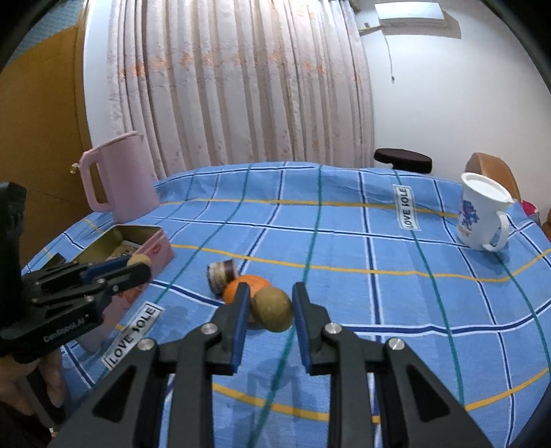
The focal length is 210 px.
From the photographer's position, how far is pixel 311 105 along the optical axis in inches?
57.22

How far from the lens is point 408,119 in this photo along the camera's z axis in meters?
1.70

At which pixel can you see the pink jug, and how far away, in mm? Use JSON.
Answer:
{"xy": [118, 177], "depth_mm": 401}

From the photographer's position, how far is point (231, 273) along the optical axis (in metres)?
0.21

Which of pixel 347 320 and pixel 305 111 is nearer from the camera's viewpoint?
pixel 347 320

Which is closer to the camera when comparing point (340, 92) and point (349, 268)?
point (349, 268)

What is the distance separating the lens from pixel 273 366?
5.61 inches

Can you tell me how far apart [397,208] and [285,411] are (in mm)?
334

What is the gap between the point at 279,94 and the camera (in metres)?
1.20

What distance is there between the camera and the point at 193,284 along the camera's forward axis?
0.23m

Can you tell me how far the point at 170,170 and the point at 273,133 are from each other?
74.7 centimetres

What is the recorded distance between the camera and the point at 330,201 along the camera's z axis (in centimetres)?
35.7

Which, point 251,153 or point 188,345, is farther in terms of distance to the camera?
point 251,153

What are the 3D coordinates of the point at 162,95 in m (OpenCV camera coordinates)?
(-0.558, -0.735, 0.823)

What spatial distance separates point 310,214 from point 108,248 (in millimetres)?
371

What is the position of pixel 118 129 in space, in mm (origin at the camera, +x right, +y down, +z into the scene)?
(-733, -520, 736)

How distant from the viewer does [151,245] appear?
24.9 centimetres

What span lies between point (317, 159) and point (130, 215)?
1587 mm

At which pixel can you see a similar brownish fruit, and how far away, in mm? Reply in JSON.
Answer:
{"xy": [272, 309], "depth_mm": 113}
